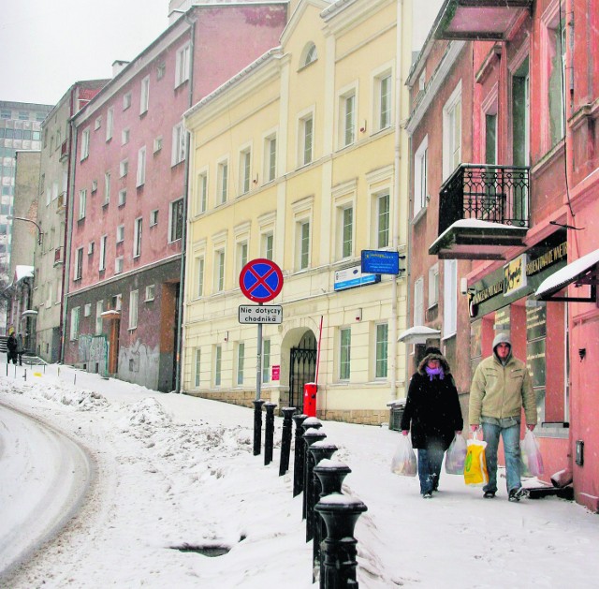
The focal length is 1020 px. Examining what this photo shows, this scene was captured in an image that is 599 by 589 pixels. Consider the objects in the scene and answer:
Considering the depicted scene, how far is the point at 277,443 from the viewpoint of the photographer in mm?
15914

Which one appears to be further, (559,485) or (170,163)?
(170,163)

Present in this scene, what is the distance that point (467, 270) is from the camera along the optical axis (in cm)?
1820

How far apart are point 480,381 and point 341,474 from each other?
6.40 m

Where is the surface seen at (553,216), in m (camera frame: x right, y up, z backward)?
(3.10, 0.95, -12.40)

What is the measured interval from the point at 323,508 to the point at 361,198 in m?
23.1

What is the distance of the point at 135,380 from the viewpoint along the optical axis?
141ft

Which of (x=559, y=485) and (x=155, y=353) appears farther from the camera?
(x=155, y=353)

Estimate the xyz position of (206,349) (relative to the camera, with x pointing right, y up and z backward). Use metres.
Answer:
(-3.32, -1.97, -36.28)

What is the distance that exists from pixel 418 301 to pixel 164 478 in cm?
1227

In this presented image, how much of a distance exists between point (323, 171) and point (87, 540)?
21748 millimetres

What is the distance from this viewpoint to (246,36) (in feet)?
133

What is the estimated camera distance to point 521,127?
15.3 m

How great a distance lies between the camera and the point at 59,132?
59.6 m

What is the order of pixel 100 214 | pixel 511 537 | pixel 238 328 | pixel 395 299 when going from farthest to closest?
pixel 100 214 → pixel 238 328 → pixel 395 299 → pixel 511 537

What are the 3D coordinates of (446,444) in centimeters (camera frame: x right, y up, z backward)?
(164, -167, -1132)

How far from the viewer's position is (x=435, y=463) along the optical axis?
11.2m

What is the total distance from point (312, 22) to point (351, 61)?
117 inches

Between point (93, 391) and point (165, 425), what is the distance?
28.2ft

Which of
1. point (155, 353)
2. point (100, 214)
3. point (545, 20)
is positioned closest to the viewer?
point (545, 20)

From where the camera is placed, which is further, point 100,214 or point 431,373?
point 100,214

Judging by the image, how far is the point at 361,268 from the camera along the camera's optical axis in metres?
25.0

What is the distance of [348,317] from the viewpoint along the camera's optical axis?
27062mm
